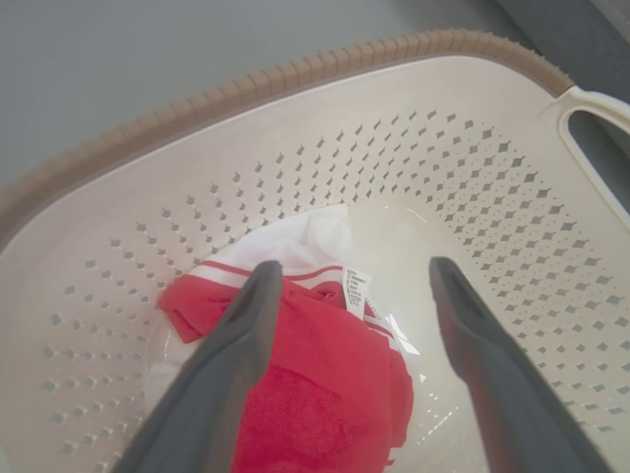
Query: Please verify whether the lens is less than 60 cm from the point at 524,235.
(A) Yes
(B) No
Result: A
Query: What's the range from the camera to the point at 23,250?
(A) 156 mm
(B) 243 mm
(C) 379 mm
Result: A
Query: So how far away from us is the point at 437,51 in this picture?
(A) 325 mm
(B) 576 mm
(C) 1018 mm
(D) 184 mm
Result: D
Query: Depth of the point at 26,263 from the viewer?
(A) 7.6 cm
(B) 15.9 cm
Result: B
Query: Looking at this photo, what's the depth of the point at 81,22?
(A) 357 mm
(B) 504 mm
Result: A
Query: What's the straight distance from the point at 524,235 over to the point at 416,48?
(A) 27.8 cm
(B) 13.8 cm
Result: B
